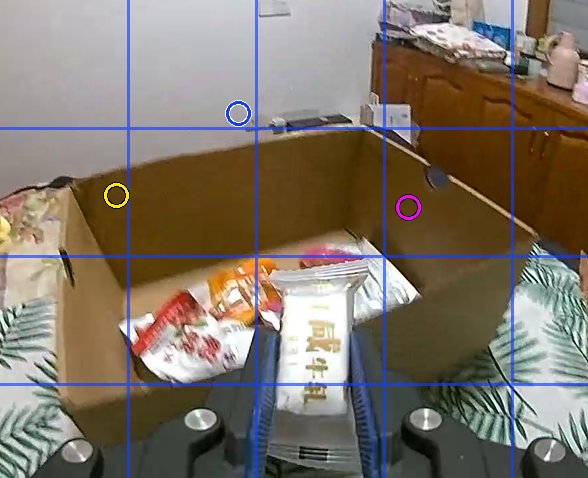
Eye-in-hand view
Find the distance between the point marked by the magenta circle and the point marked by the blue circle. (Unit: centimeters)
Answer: 182.4
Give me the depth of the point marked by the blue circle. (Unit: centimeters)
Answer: 204.8
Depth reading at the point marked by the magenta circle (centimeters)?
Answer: 37.7
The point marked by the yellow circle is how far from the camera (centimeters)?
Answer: 34.3
